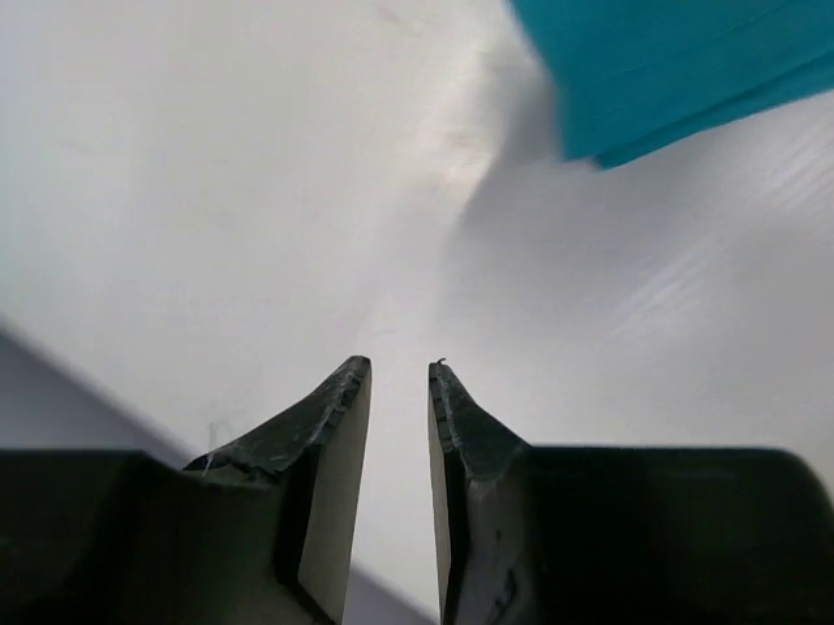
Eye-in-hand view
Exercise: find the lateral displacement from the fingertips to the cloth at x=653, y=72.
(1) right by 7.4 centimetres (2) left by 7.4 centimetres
1

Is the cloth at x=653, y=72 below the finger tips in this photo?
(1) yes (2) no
2

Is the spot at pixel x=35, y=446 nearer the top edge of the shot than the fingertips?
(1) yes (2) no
2

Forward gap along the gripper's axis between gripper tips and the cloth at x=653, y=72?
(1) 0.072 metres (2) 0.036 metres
1

